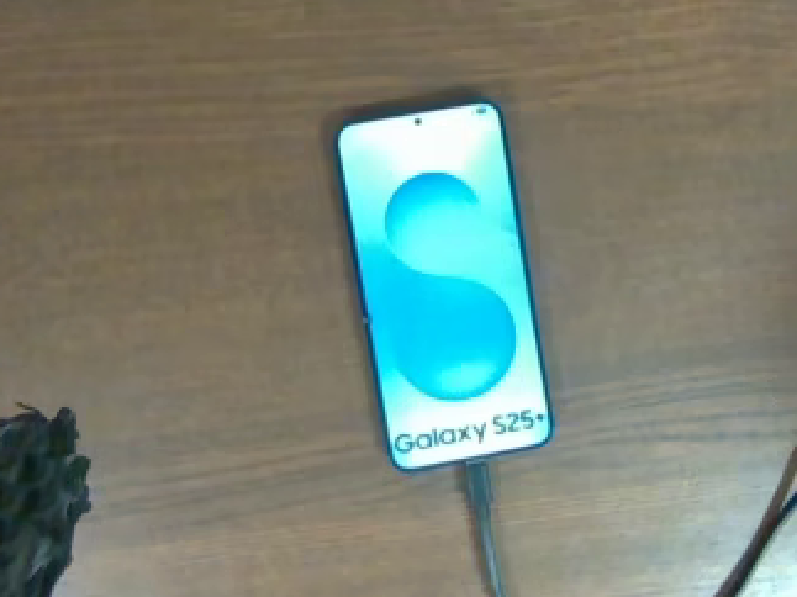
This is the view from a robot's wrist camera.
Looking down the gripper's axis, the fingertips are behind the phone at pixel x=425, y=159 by 10 inches.
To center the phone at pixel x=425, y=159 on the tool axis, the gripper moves 1 inch to the left and 3 inches down.
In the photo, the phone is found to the left of the gripper.
